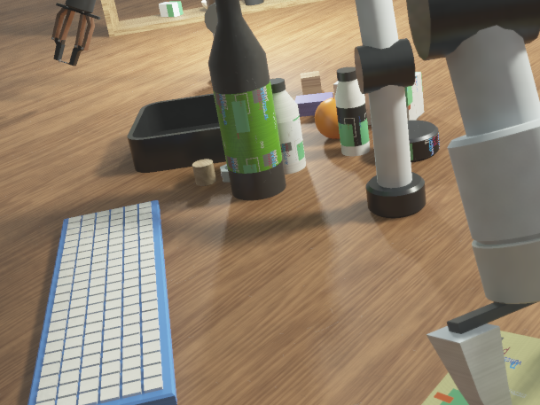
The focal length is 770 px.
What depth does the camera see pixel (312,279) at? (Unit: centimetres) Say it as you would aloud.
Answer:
eighty-two centimetres
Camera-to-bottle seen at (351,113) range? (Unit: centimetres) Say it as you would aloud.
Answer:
one hundred nine centimetres
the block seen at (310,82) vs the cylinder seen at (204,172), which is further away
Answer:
the block
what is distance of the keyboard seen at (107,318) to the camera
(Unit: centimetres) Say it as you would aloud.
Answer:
seventy-eight centimetres
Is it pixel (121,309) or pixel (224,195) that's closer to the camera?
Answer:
pixel (121,309)
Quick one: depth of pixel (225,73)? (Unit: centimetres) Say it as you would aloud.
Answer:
ninety-six centimetres
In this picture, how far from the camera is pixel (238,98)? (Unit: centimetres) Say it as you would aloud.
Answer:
ninety-seven centimetres
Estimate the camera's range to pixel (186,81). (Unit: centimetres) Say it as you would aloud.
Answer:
one hundred sixty-five centimetres
